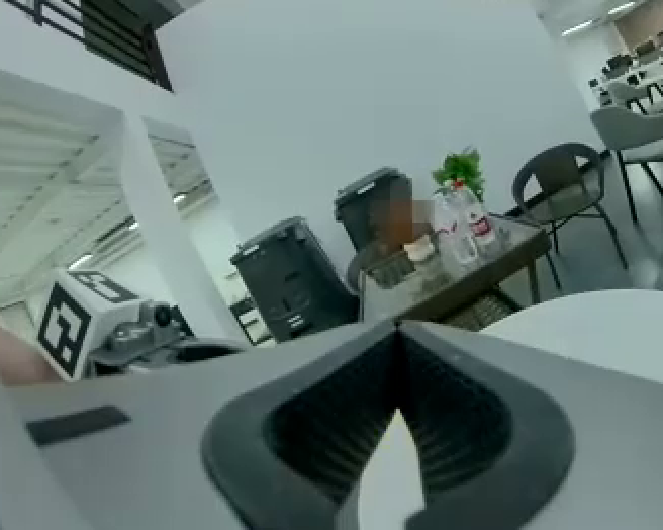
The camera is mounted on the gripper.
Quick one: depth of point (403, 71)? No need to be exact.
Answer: It's roughly 2.4m from the lens.
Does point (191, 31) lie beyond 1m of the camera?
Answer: Yes
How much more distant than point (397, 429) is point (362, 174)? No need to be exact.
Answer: About 2.2m.
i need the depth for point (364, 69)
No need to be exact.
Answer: Point (364, 69) sits about 2.5m away.
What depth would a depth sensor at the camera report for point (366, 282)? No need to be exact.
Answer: The camera is 1.3m from point (366, 282).
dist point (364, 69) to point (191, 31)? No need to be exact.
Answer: About 2.0m apart.
